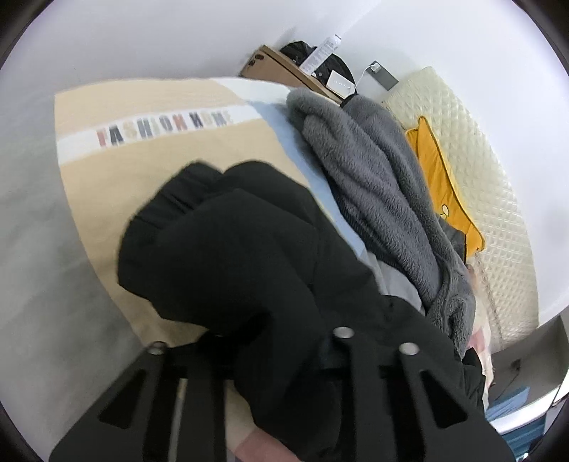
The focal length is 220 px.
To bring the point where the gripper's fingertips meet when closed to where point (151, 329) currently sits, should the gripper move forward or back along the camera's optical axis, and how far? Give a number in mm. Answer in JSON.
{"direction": "back", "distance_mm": 34}

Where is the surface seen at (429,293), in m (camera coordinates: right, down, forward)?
(0.246, 0.099, 0.296)

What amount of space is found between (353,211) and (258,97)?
234 millimetres

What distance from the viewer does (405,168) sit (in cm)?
33.9

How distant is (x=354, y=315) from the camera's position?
118 mm

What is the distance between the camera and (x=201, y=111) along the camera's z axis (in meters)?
0.200

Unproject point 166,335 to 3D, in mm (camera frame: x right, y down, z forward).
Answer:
(-65, 57, 100)

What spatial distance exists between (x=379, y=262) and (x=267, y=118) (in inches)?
10.01

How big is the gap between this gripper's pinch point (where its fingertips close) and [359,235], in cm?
19.2

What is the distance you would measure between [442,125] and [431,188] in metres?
0.316

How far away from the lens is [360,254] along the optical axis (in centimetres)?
26.3

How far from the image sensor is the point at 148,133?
0.484ft

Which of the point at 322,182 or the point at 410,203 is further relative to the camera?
the point at 410,203

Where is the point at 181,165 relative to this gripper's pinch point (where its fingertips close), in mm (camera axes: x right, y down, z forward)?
(-80, -89, 25)

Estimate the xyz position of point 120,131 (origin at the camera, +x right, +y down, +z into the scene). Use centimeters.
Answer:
(-13.4, -8.5, 12.9)

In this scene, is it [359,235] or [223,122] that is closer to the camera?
[223,122]

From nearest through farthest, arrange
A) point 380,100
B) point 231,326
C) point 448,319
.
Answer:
point 231,326, point 448,319, point 380,100

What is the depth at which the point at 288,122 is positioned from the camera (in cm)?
29.8

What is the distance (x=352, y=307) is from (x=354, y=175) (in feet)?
0.643

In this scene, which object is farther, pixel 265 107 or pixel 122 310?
pixel 265 107

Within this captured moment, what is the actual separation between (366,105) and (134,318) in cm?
50.6

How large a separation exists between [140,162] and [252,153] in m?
0.119

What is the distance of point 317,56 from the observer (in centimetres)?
61.4

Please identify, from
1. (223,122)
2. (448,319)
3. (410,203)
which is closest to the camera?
(223,122)

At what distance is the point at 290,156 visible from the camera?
260 mm

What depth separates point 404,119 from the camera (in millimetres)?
741

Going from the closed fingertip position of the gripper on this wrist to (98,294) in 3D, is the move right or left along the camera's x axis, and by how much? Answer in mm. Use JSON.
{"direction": "left", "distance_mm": 97}
